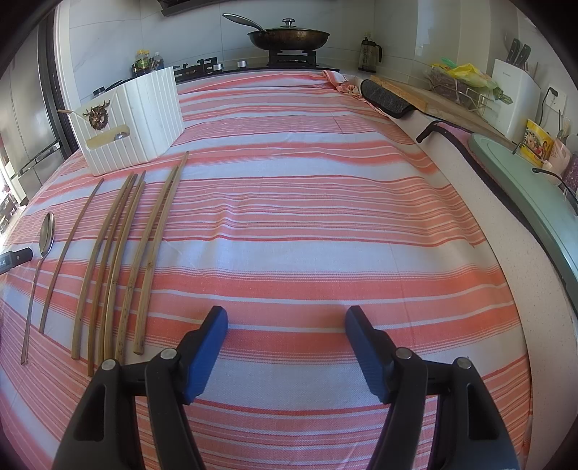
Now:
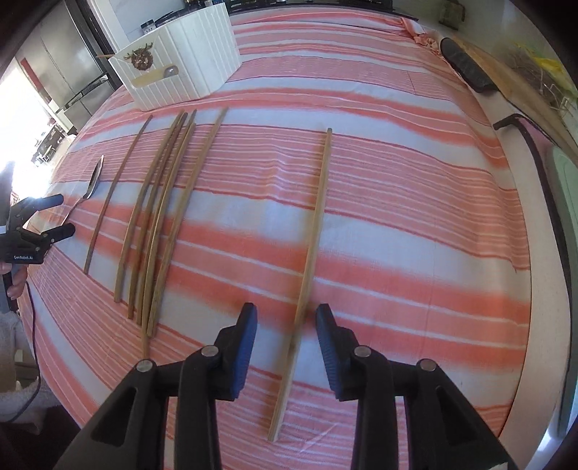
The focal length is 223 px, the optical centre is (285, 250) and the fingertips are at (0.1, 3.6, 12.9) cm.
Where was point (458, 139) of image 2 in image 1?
[387, 159]
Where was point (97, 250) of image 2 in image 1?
[52, 308]
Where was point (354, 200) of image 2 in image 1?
[304, 226]
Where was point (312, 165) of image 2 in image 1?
[259, 204]
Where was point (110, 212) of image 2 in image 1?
[64, 269]
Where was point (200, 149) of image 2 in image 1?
[152, 204]
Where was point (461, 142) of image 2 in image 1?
[391, 161]
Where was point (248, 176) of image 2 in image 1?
[200, 222]
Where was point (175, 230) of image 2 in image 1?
[133, 280]
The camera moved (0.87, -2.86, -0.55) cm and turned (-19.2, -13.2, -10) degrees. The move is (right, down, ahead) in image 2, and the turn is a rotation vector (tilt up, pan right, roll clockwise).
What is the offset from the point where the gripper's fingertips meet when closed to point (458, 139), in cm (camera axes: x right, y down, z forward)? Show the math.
Same point in image 1: (387, 159)
Lens distortion: too large to triangulate
Depth ~ 14.7 cm
Right of the camera ~ 17.0 cm
Down from the camera ~ -10.8 cm
Offset = (right, down, depth) - fingertips = (17.0, -10.8, 14.7) - (0.1, 3.6, 12.9) = (16.9, -14.4, 1.8) cm
Between the fingers? no
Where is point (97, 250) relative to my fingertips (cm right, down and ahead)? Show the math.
Same point in image 1: (52, 308)
Lens distortion: too large to triangulate
Depth ~ 16.5 cm
Right of the camera ~ -19.0 cm
Down from the camera ~ 0.1 cm
Offset = (right, down, depth) - fingertips = (-19.0, 0.1, 16.5) - (0.1, 3.6, 12.9) = (-19.1, -3.5, 3.6) cm
Between the fingers? no
